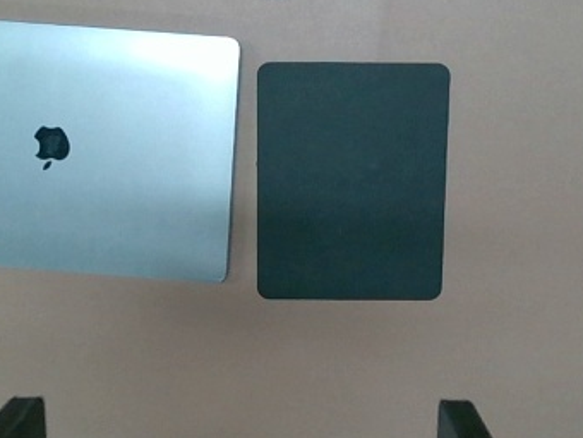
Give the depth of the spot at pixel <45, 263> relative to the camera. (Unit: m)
I'd say 0.585 metres.
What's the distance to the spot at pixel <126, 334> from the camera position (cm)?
Approximately 60.6 centimetres.
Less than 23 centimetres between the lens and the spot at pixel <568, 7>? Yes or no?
No.
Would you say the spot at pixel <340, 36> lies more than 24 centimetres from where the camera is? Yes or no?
Yes.
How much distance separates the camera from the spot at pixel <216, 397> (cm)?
It's 61.9 centimetres away.
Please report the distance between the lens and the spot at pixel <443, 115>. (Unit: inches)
Roughly 22.2 inches.
